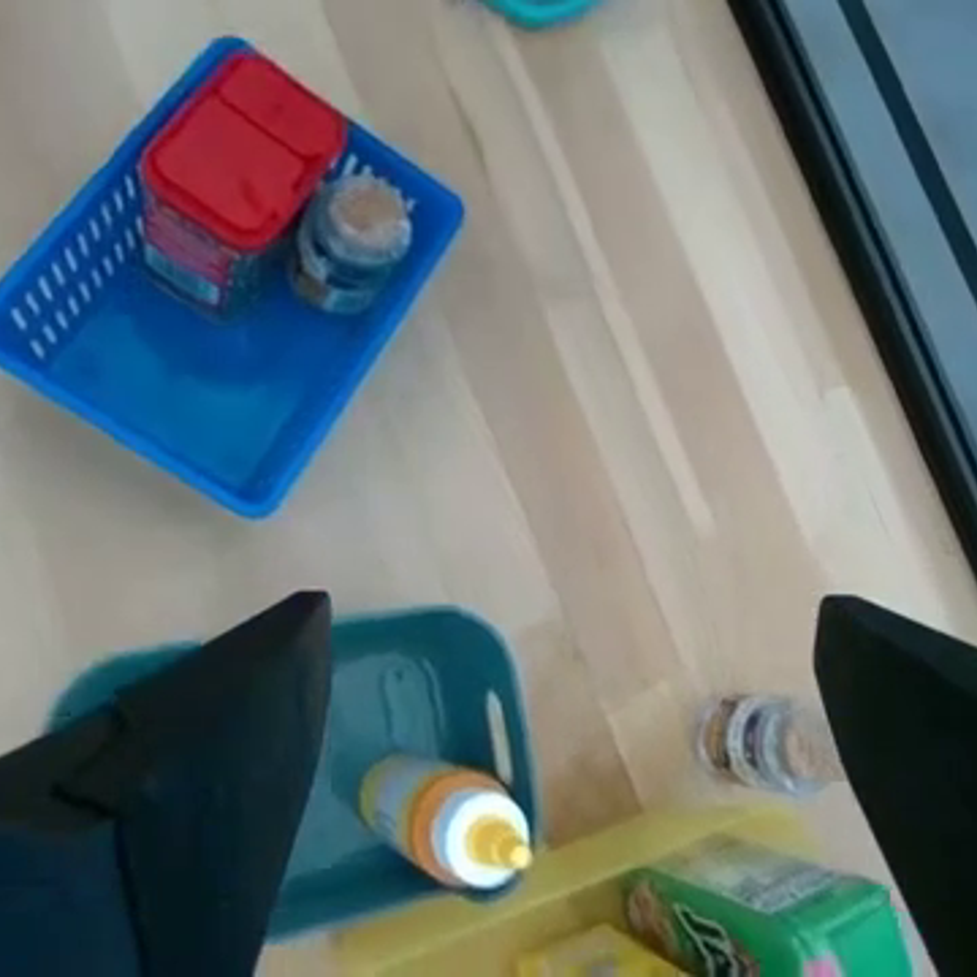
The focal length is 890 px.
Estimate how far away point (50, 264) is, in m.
0.299
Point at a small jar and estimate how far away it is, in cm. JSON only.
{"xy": [356, 229], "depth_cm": 32.8}
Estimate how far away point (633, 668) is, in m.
0.402
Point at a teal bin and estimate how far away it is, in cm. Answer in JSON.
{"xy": [424, 674], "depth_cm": 36.2}
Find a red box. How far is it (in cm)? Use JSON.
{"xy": [242, 150], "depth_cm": 29.4}
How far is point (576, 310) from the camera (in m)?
0.428
